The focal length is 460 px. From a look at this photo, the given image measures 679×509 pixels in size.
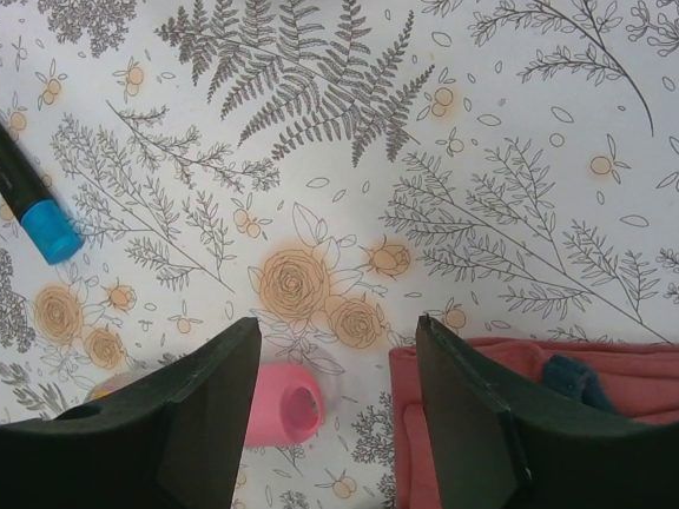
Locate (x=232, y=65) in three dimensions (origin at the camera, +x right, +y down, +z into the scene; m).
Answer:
(-0.058, -0.103, 0.254)

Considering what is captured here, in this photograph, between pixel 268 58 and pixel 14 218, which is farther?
pixel 14 218

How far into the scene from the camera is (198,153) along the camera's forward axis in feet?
0.870

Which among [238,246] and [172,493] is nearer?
[172,493]

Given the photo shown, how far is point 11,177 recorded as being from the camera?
287 mm

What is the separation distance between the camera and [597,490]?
0.162 feet

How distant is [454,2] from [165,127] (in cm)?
16.9

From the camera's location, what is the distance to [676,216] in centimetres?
20.2

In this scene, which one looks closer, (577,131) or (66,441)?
(66,441)

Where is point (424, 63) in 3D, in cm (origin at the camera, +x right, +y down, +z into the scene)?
(4.1, -9.3, 22.6)

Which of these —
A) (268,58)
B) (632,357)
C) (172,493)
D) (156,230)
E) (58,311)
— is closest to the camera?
(172,493)

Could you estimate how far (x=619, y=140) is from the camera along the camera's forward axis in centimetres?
20.6

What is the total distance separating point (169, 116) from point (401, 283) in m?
0.163

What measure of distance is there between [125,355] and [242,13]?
21.6cm

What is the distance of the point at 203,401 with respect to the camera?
3.52 inches

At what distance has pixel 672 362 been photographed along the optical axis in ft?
0.638

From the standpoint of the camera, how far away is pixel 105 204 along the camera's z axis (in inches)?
11.30

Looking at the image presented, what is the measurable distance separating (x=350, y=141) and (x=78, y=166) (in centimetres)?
17.6

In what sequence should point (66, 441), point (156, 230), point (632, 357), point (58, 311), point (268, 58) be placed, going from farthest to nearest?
point (58, 311) → point (156, 230) → point (268, 58) → point (632, 357) → point (66, 441)

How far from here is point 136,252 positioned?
0.284 meters

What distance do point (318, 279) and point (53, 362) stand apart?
0.666 ft

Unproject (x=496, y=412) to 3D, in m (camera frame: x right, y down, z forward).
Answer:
(0.025, 0.026, 0.074)

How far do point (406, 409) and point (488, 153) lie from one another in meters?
0.132
